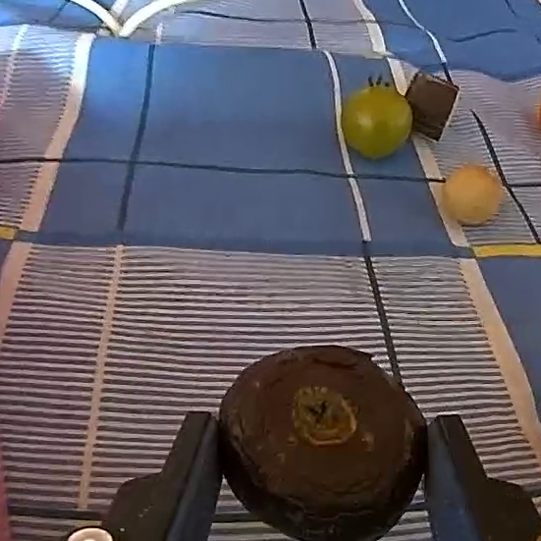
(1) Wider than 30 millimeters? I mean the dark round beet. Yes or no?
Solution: Yes
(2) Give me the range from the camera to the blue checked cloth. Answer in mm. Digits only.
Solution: 229
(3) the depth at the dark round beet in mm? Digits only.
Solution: 111
